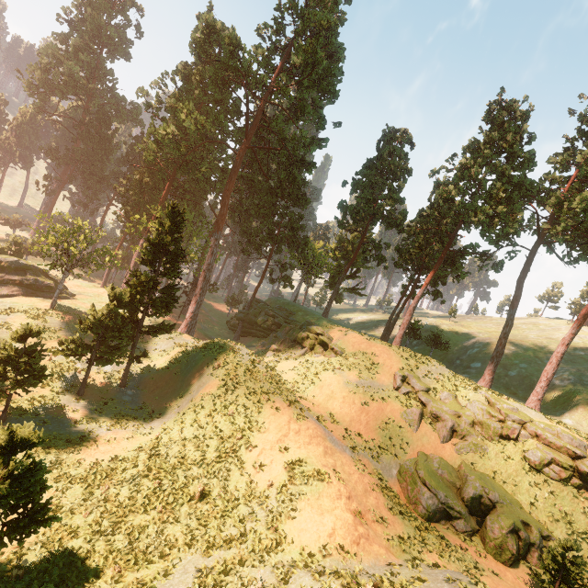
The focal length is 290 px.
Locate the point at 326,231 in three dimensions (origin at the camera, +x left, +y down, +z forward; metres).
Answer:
(-7.70, -14.65, 69.44)

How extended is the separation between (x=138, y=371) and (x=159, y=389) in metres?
3.53

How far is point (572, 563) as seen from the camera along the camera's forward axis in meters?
14.1

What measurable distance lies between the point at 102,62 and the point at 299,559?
81.7 m

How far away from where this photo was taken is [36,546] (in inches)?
472

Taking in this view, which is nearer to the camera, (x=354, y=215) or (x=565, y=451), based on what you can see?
(x=565, y=451)

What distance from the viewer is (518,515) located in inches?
700

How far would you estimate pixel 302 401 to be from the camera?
25328 millimetres

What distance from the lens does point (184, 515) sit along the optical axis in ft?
46.3

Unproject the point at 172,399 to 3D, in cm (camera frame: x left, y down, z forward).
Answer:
(1020, 881, 2462)

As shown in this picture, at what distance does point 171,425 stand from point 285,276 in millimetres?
30477

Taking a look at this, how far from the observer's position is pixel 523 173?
3328 cm

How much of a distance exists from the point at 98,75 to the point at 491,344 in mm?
85258

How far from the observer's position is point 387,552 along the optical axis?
14.0 metres

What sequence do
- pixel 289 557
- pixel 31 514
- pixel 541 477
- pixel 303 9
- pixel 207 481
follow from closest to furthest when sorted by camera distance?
pixel 31 514 < pixel 289 557 < pixel 207 481 < pixel 541 477 < pixel 303 9

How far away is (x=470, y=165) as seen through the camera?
1225 inches

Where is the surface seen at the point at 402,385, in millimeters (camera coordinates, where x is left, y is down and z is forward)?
(-9964, 8366, 26906)

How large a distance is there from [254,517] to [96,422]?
13549 millimetres

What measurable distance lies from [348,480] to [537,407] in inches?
909

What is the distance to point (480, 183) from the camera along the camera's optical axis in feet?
109

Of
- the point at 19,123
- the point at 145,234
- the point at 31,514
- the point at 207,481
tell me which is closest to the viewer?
the point at 31,514

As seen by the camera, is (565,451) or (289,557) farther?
(565,451)

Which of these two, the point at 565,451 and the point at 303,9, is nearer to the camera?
the point at 565,451
